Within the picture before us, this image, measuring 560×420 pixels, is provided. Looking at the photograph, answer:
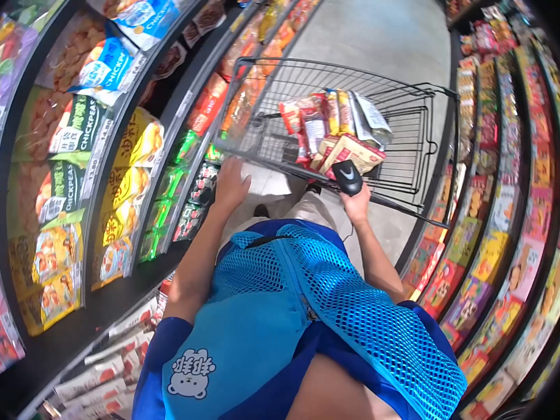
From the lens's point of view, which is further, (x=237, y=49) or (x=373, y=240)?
(x=237, y=49)

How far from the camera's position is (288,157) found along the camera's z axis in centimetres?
135.4

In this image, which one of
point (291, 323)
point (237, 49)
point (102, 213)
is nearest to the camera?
point (291, 323)

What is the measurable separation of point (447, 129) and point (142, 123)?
190.1cm

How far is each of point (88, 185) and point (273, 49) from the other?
1.211 m

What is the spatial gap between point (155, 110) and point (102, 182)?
0.387 m

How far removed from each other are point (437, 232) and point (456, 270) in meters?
0.310

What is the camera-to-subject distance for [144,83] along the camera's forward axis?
33.4cm

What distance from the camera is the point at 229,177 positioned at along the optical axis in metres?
0.533

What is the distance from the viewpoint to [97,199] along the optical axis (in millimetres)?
354

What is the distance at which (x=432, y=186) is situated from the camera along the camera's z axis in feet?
4.308

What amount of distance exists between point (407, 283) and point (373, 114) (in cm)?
111.0

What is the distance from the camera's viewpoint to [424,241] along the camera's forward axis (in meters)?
1.206

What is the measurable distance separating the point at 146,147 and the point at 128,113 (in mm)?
188

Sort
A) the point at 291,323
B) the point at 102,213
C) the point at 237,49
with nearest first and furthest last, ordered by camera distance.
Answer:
the point at 291,323 < the point at 102,213 < the point at 237,49

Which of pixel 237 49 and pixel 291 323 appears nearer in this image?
pixel 291 323

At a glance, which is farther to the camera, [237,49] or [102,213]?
[237,49]

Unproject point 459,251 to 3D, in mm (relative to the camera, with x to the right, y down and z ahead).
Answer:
(1068, 250, 915)

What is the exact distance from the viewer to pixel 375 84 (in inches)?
25.28

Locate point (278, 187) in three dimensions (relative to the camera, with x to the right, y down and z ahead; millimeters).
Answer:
(-7, -143, 1371)

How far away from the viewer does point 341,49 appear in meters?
1.421

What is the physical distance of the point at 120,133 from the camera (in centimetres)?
34.2

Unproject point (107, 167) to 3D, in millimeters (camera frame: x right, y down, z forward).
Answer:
(-373, -92, 348)
